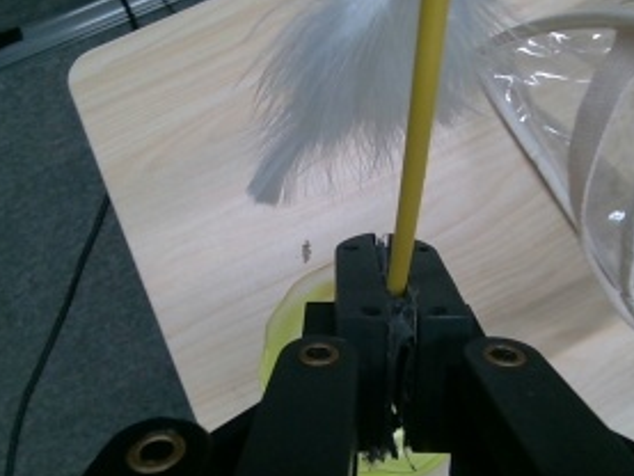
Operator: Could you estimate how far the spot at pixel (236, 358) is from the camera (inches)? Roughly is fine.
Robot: About 13in.
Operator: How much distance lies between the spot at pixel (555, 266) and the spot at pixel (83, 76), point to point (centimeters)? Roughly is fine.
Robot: I get 37cm.
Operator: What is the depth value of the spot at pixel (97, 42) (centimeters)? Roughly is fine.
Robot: It's 112cm away.
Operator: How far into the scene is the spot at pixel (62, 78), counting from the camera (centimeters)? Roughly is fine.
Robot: 111cm, roughly.
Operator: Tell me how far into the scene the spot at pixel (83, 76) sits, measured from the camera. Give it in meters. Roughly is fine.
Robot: It's about 0.39m away.
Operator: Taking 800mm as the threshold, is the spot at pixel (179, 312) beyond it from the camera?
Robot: no
